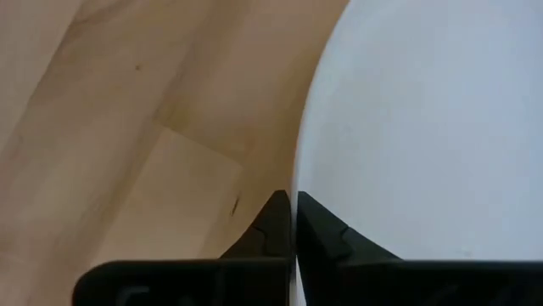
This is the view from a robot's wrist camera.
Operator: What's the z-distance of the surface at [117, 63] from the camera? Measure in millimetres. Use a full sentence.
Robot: The z-distance from the camera to the surface at [117, 63] is 118 mm.
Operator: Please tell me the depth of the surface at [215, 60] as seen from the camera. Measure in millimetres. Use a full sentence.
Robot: Along the camera's viewing axis, the surface at [215, 60] is 125 mm out.
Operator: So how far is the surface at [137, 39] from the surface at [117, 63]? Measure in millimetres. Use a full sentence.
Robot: In the real scene, the surface at [137, 39] and the surface at [117, 63] are separated by 13 mm, point to point.
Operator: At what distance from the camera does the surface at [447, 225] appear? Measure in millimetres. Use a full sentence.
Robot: The camera is separated from the surface at [447, 225] by 141 mm.
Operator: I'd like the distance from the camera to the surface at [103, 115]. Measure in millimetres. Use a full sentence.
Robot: In camera coordinates, the surface at [103, 115] has a depth of 118 mm.
